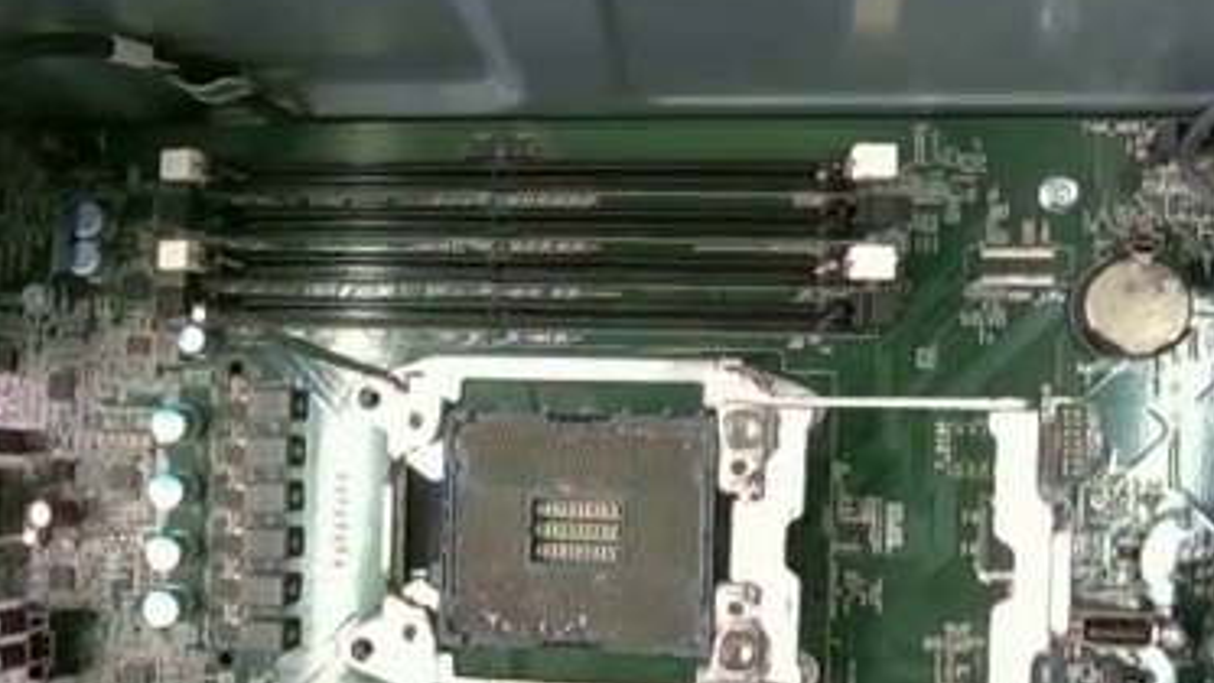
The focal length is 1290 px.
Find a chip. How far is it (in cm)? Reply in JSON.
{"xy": [580, 518], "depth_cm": 23.1}
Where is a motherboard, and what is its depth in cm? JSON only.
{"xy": [421, 450], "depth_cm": 23.8}
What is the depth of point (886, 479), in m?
0.223
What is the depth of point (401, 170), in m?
0.240
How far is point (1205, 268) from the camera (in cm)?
21.6
